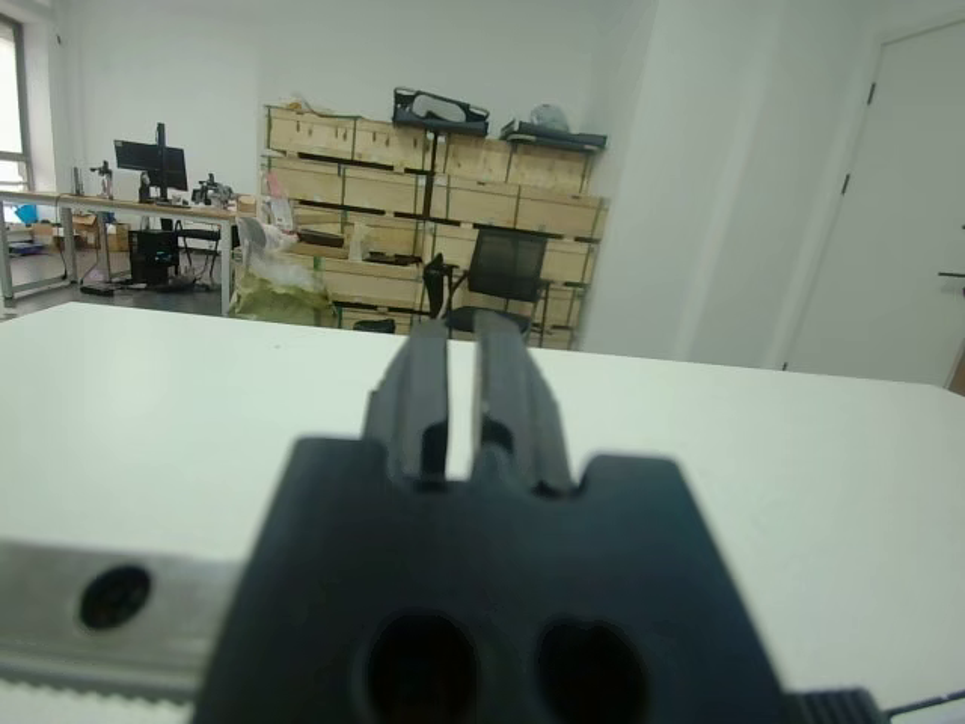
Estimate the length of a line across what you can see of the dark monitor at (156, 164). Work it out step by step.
True size ≈ 47.1 cm
Endpoints: (117, 159), (184, 169)
Size in pixels = sqrt((184 - 117)^2 + (169 - 159)^2) = 68 px
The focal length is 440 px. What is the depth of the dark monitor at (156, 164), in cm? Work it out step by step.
Distance from the camera = focal length * true size / size in pixels = 440 * 47.1 / 68 = 304.8 cm
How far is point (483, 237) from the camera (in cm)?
251.4
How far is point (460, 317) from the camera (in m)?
2.41
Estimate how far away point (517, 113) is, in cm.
298.1
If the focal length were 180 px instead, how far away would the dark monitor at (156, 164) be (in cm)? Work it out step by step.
Distance from the camera = focal length * true size / size in pixels = 180 * 47.1 / 68 = 124.7 cm
